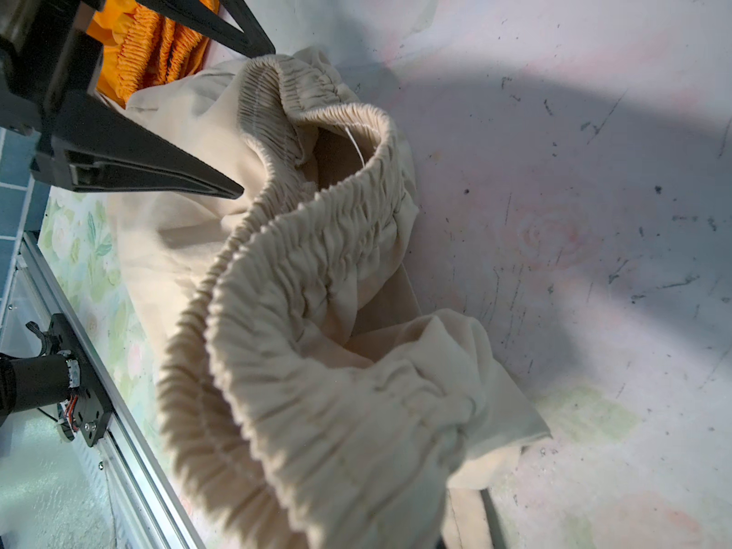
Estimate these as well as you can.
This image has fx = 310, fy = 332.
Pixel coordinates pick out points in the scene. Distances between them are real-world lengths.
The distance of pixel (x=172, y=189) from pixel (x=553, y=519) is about 26.3cm.
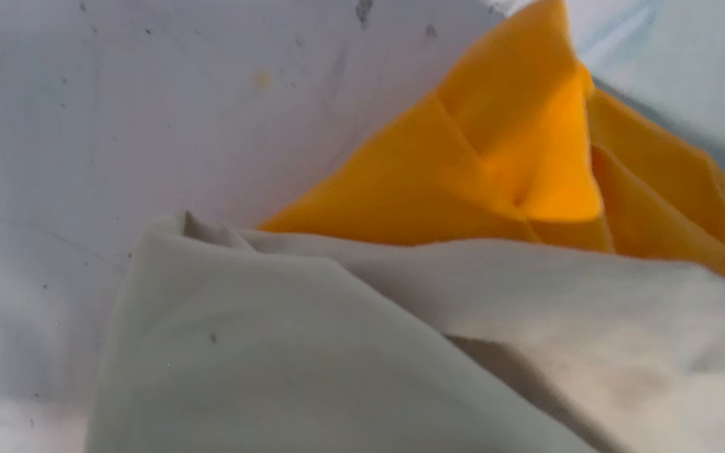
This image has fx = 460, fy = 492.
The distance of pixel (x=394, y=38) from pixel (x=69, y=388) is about 13.0cm.
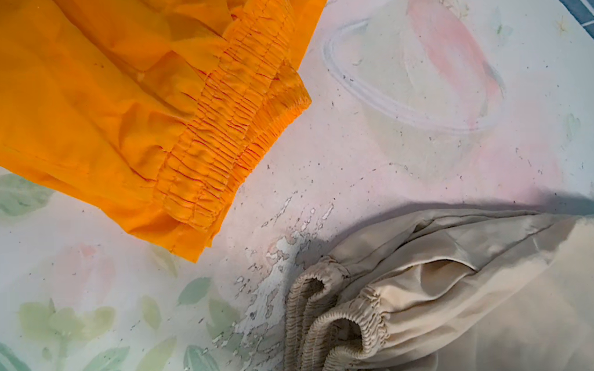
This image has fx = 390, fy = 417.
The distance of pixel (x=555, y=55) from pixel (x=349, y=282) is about 49.1cm.
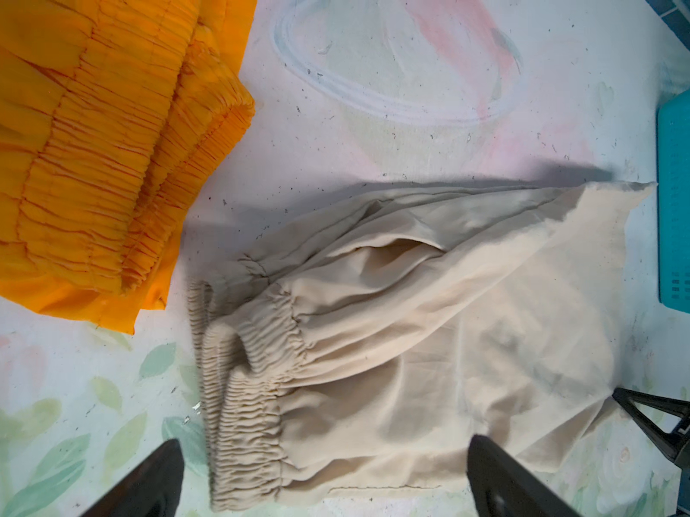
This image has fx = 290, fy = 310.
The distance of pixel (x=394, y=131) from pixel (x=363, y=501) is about 30.8cm.
